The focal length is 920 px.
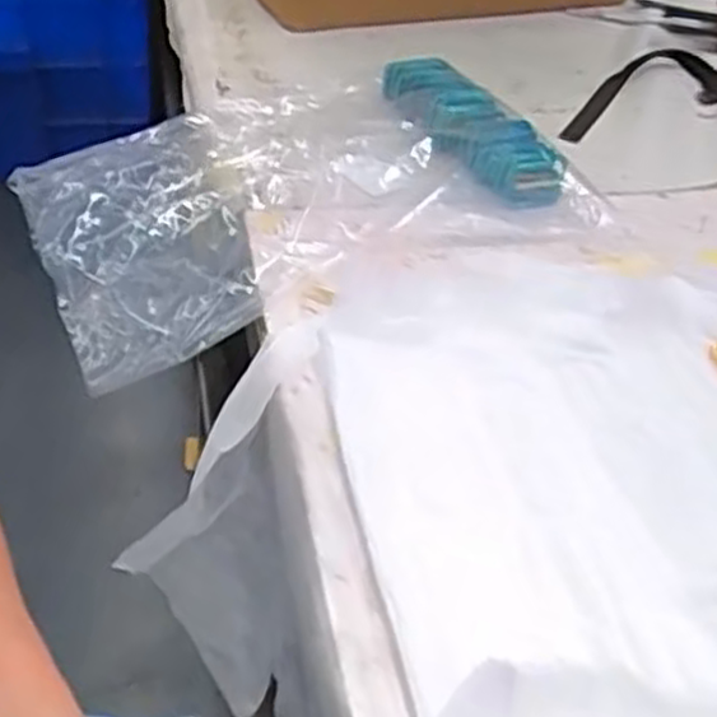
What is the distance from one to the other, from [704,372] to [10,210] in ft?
6.004

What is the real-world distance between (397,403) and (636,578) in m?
0.132

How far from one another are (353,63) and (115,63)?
115.5cm

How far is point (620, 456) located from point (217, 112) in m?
0.394

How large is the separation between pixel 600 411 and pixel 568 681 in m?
0.202

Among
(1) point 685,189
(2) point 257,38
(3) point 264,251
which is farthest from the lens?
(2) point 257,38

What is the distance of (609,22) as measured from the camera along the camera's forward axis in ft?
3.091

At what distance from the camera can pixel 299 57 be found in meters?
0.774

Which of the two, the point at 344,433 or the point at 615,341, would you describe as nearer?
the point at 344,433

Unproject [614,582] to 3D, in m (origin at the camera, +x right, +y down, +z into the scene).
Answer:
(0.106, 0.094, 0.405)

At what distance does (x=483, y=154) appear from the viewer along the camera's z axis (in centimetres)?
63.1

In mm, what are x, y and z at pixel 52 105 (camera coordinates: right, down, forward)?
(-650, -540, 1894)

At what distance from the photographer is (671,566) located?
416mm

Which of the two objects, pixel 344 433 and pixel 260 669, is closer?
pixel 344 433

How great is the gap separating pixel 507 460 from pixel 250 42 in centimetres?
50.0

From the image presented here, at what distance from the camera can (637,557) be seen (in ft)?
1.371

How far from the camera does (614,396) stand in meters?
0.500

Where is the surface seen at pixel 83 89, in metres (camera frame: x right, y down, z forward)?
(-0.568, -0.556, 1.843)

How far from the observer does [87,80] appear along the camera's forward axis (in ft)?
5.993

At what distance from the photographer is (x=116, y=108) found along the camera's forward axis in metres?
1.825

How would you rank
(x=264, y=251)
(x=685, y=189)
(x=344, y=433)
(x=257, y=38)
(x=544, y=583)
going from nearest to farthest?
(x=544, y=583), (x=344, y=433), (x=264, y=251), (x=685, y=189), (x=257, y=38)

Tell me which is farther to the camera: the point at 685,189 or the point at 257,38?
the point at 257,38

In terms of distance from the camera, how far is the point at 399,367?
18.87 inches
